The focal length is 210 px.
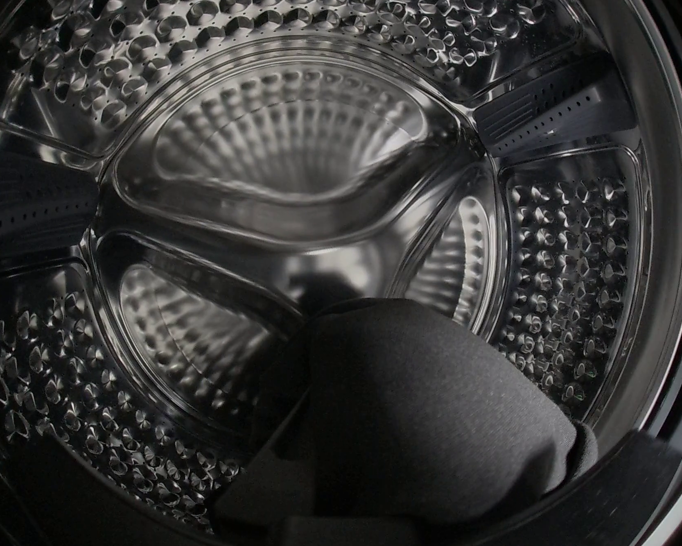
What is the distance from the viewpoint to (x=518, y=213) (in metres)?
0.213

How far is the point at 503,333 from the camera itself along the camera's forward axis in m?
0.238

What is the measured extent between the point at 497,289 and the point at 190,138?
1.337 ft

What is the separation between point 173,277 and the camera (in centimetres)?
17.1

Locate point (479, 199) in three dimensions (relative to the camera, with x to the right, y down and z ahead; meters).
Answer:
(0.176, -0.093, 0.233)

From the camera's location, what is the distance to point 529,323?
20.5 centimetres

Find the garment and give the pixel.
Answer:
[421,414]

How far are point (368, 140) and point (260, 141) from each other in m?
0.107

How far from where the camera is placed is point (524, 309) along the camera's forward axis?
0.215 metres

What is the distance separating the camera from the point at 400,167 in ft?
0.649

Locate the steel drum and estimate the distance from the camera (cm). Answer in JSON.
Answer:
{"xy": [290, 144], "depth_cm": 18.1}

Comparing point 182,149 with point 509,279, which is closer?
point 182,149

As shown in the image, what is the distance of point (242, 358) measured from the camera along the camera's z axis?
19.9 centimetres

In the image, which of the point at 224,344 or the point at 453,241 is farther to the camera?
the point at 453,241

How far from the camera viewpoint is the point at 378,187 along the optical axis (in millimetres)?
189

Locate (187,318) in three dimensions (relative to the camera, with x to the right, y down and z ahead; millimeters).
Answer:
(-154, 47, 182)

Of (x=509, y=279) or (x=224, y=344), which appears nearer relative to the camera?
(x=224, y=344)

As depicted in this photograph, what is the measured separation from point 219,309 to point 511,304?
1.132 feet

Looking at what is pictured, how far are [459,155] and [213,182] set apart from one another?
0.869 ft
